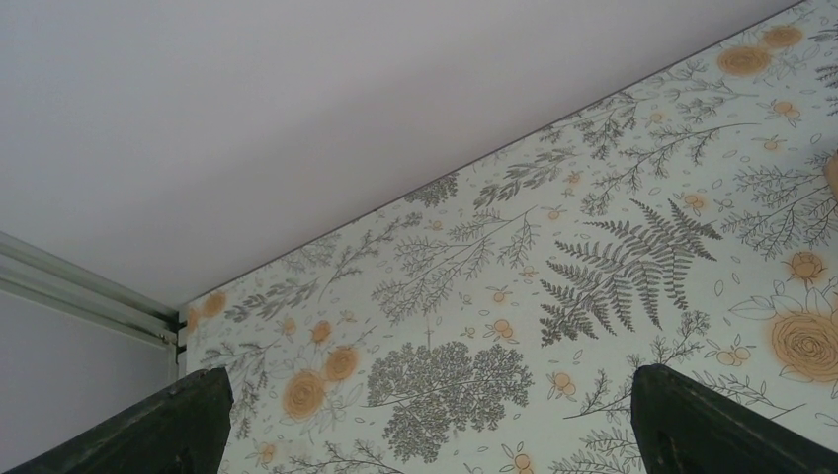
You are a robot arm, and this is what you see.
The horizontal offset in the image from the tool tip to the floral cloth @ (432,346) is 0.2 in to the right.
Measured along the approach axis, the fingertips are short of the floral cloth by 8.1 in.
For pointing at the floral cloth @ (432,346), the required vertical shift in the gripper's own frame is down.
